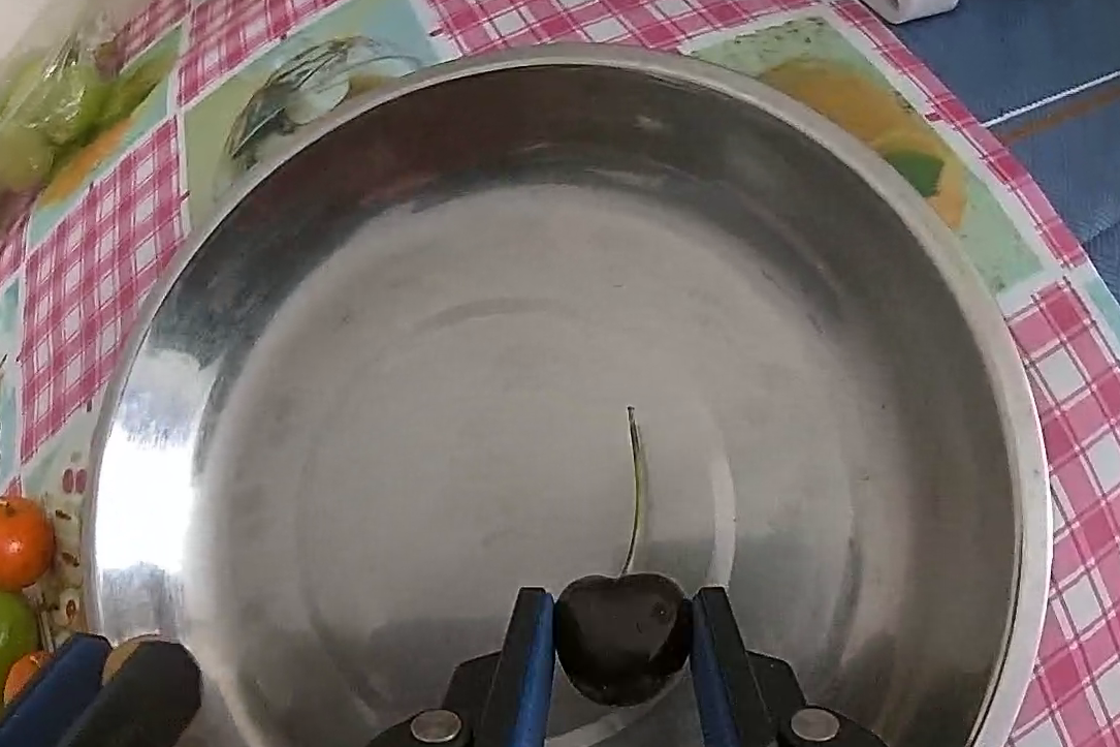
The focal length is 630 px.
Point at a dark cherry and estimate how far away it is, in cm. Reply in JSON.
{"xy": [624, 636], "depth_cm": 11.1}
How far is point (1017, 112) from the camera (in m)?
0.152
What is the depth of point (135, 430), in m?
0.141
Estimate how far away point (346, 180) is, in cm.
15.5
